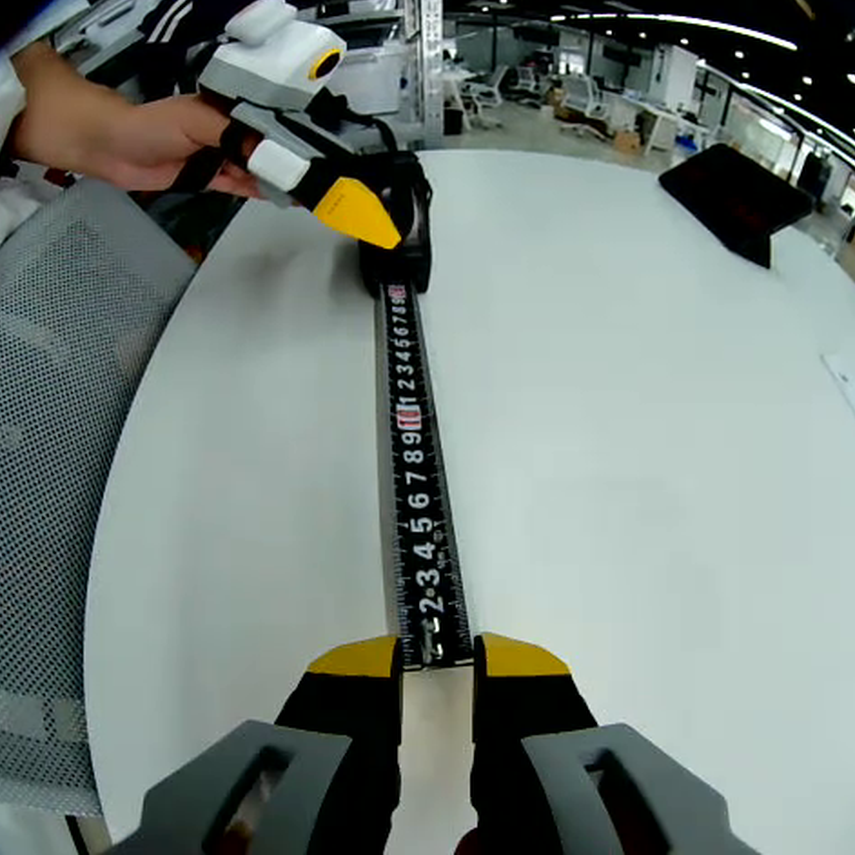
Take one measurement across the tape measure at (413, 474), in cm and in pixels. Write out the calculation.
Real span ≈ 2.4 cm
Edge pixels: (384, 479), (443, 470)
Apparent span = sqrt((443 - 384)^2 + (479 - 470)^2) = 60 px
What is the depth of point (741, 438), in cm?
17.9
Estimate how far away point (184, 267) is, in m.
0.279
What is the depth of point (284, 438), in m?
0.178
